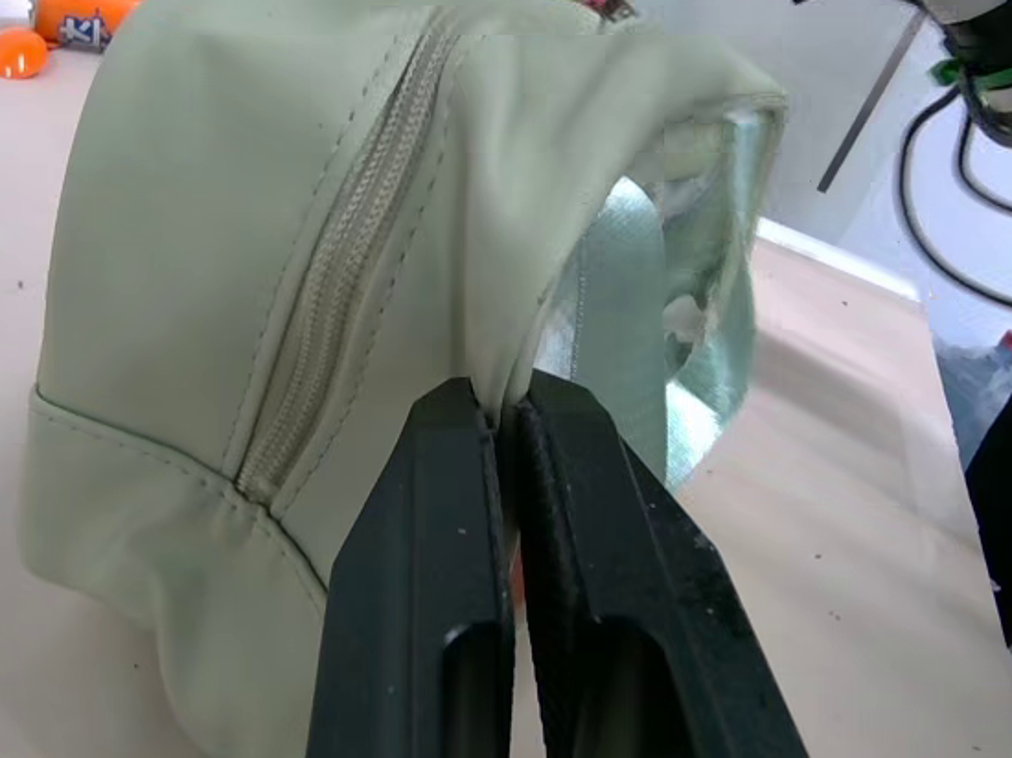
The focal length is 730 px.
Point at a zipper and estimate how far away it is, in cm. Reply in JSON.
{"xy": [365, 210], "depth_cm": 11.2}
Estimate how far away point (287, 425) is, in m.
0.122
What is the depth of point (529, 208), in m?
0.098
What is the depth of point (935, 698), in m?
0.237
